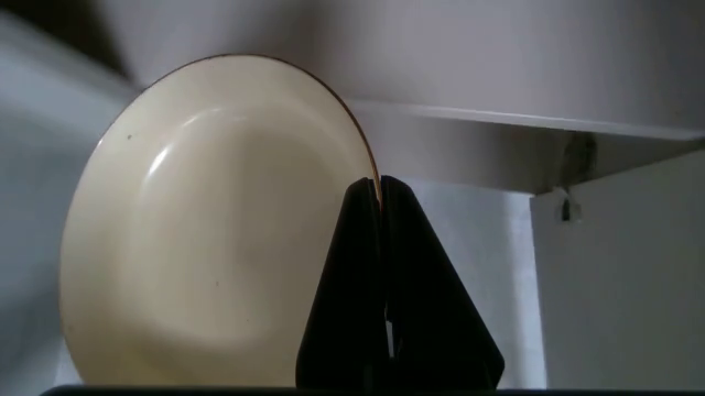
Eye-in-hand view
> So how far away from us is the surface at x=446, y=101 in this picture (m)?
That's 0.249 m.
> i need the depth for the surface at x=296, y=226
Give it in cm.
I'd say 15.4 cm.
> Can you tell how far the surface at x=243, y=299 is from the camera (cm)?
It's roughly 15.7 cm from the lens.
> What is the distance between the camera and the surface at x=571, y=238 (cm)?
39.1 cm, roughly.
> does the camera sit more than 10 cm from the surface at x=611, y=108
yes
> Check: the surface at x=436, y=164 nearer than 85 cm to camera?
yes
